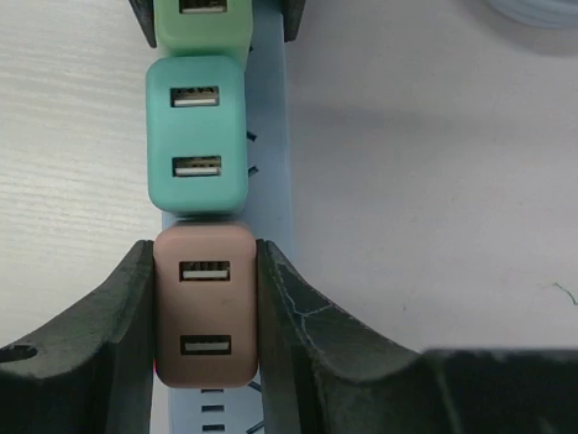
Q: Distance of the spot at pixel (535, 94) from the lens? (in centimeters) Roughly is fine. Answer in a sentence.
A: Measured from the camera, the spot at pixel (535, 94) is 24 centimetres away.
Q: Is the spot at pixel (544, 257) set back farther from the camera than the spot at pixel (104, 103)? Yes or no?
A: yes
Q: In this picture, how far from the camera is the spot at pixel (68, 359)? (in centimeters) Roughly is fine. Answer in a sentence.
A: Seen from the camera, the spot at pixel (68, 359) lies at a depth of 7 centimetres.
Q: the depth at the spot at pixel (322, 240)? (in centimeters) Roughly is fine. Answer in a sentence.
A: The image puts the spot at pixel (322, 240) at a depth of 24 centimetres.
